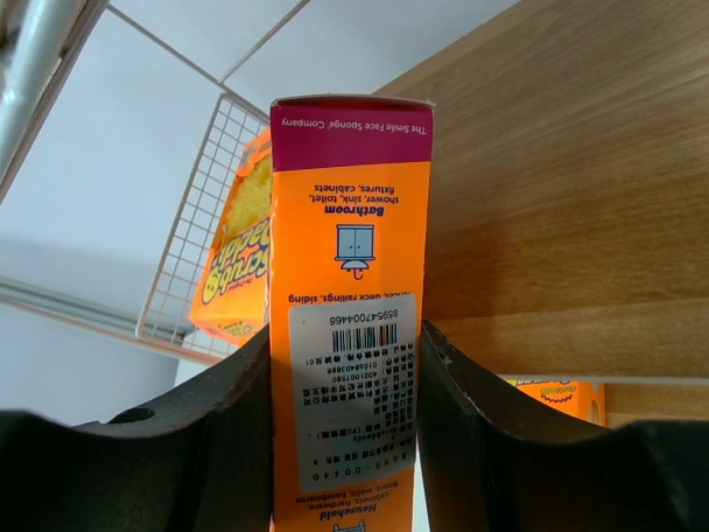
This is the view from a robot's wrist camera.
Query: Need depth of the magenta-topped sponge pack near (349, 237) from the camera.
Result: Approximately 10.8 cm
Query: Tell me the distance between the camera and point (693, 350).
Result: Approximately 12.0 cm
Query: Pick the farther one: point (504, 372) or point (409, 415).
Result: Point (504, 372)
Query: Compare point (252, 389) with point (685, 47): which one is closer to the camera?
Result: Point (252, 389)
Query: How long would a straight line from the magenta-topped sponge pack near (349, 237) to point (504, 372) be?
Result: Approximately 8.7 cm
Query: Distance of point (638, 286) from the lens?
Result: Approximately 13.6 cm
Query: Based on this photo, what's the distance between point (252, 389) and point (638, 286)?
Result: Approximately 11.7 cm
